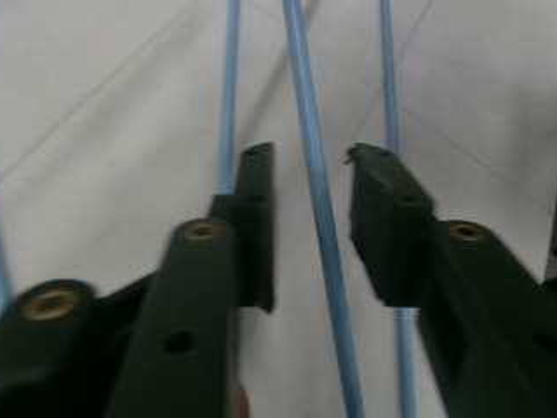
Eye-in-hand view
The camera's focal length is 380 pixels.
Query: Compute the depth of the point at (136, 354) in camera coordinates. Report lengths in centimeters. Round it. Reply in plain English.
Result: The range from the camera to the point at (136, 354) is 5 cm.
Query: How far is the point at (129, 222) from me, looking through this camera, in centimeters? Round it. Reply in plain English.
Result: In camera coordinates, the point at (129, 222) has a depth of 13 cm.
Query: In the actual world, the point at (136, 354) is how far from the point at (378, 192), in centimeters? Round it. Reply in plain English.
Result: The real-world distance between the point at (136, 354) and the point at (378, 192) is approximately 6 cm.
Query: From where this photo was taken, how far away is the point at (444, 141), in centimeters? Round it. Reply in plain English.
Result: Seen from the camera, the point at (444, 141) lies at a depth of 18 cm.
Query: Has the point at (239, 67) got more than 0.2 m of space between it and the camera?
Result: no
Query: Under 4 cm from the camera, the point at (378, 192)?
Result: no
